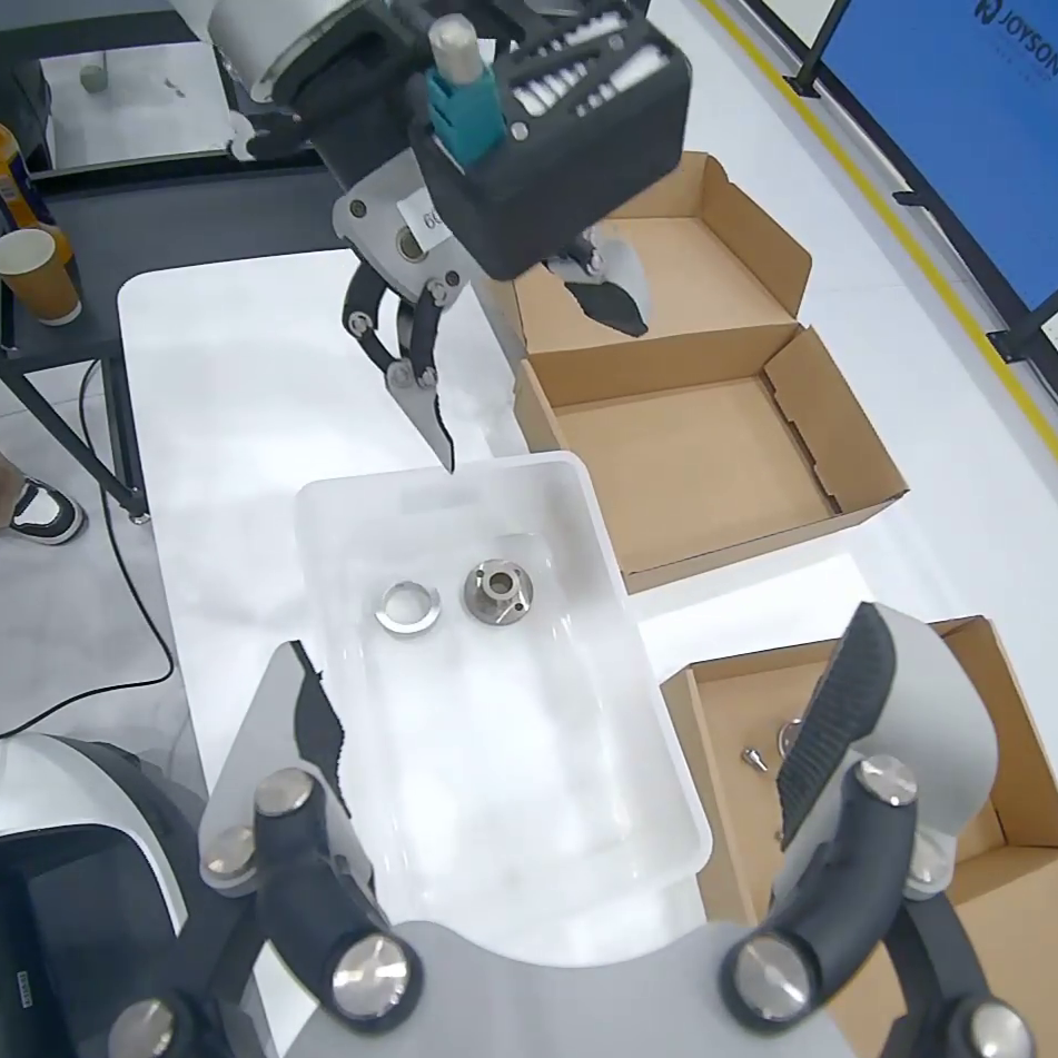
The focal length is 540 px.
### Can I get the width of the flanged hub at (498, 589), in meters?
0.054 m.

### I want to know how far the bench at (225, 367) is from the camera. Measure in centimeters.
44.3 cm.

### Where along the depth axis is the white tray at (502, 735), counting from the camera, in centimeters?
40.0 cm.

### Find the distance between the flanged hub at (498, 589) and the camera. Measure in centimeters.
43.1 cm.

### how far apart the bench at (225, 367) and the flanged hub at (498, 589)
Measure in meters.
0.301 m.

